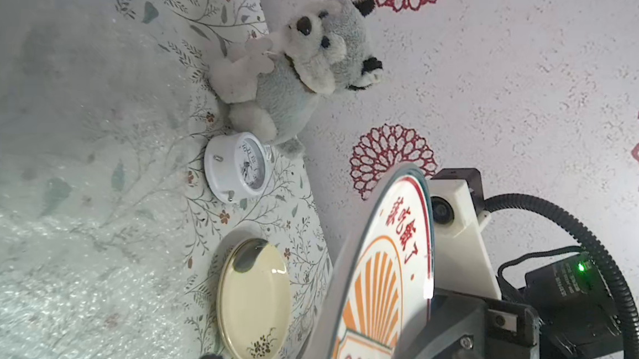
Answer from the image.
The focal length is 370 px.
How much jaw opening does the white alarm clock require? 8.6 cm
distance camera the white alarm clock 46.2 cm
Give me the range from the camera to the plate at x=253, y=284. 51.5 cm
